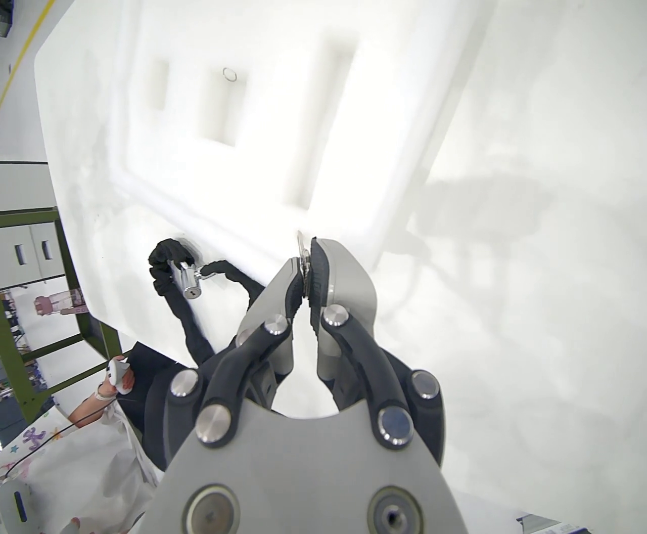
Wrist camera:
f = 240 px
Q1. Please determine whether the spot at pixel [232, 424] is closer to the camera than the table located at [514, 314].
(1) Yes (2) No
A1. (1) Yes

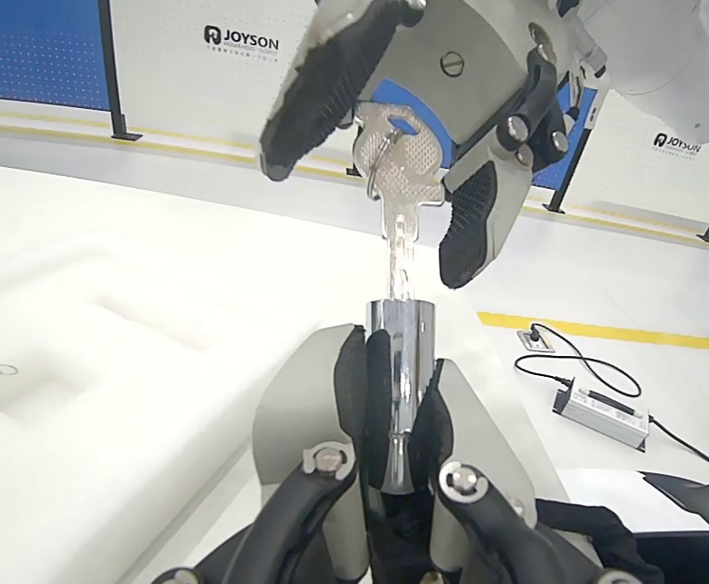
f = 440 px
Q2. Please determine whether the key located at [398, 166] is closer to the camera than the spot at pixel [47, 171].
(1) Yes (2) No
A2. (1) Yes

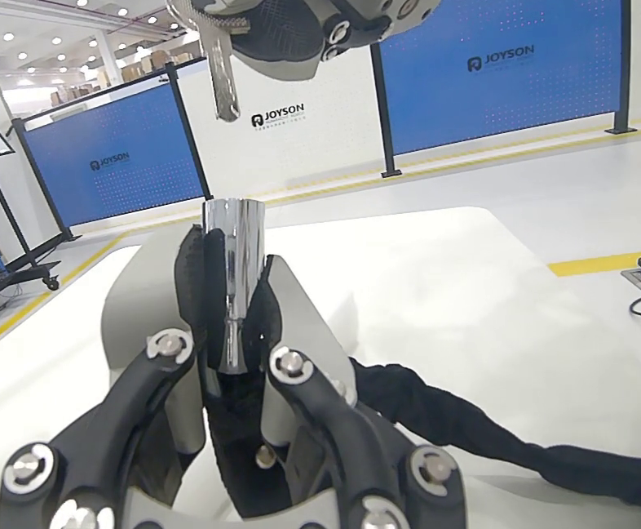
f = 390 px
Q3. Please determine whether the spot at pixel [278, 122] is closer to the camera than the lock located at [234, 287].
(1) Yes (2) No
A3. (2) No

